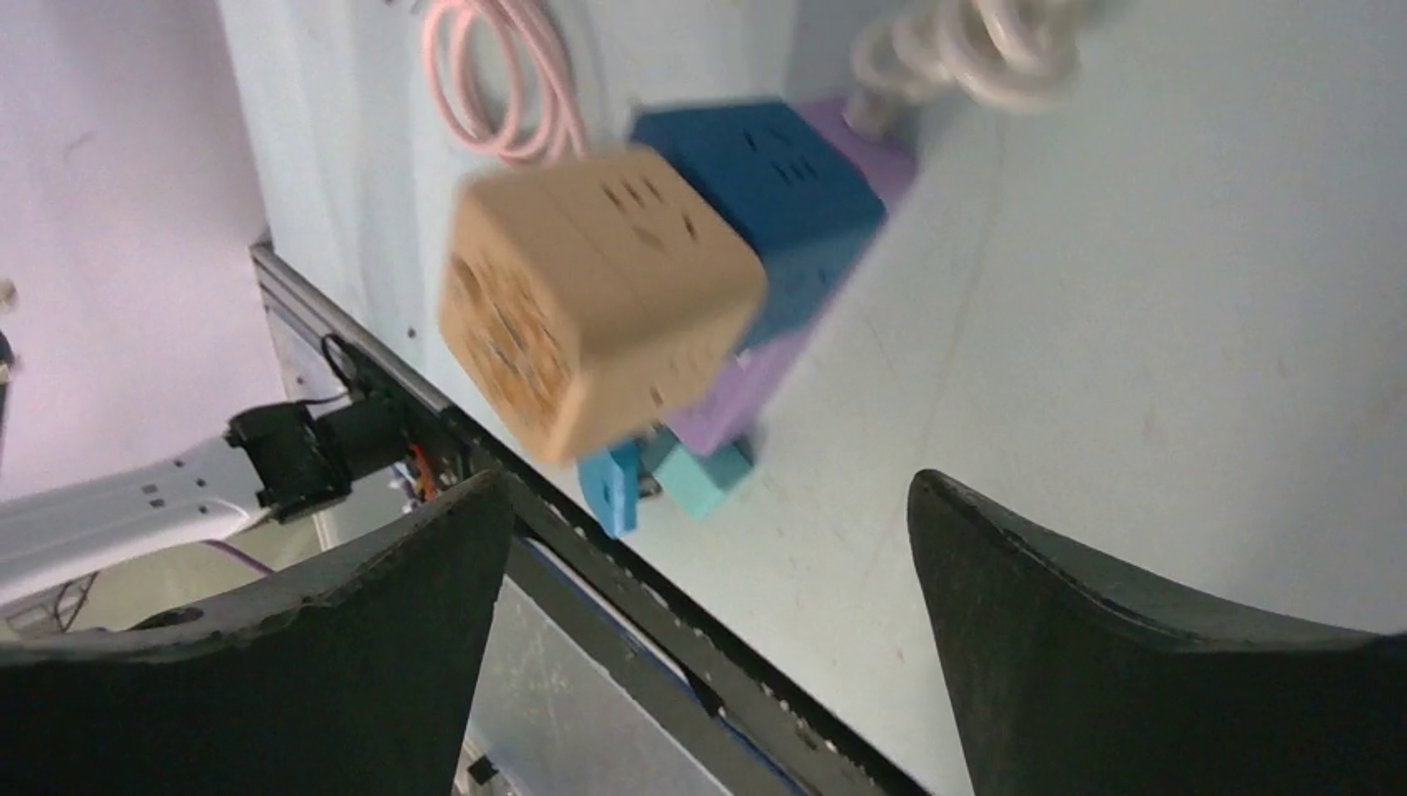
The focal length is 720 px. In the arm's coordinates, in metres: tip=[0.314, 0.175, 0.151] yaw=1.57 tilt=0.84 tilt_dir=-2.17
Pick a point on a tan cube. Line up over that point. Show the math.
Tan cube: pixel (599, 299)
Where the gripper would land: (996, 311)
Offset right in the picture ≈ -0.027 m
Offset up in the picture ≈ 0.036 m
Picture right, in the arm's axes = (cos(yaw), sin(yaw)) = (cos(1.57), sin(1.57)) = (0.001, 1.000)
Picture up, in the arm's axes = (-sin(yaw), cos(yaw)) = (-1.000, 0.001)
Move = offset right × picture right + offset up × picture up = -0.027 × (0.001, 1.000) + 0.036 × (-1.000, 0.001) = (-0.036, -0.027) m
New position = tip + move = (0.314, 0.175) + (-0.036, -0.027) = (0.278, 0.148) m
Length of the move = √((-0.036)² + (-0.027)²) = 0.045 m
Lined up before moving (within 0.02 m)? 0.045 ≥ 0.02, so no
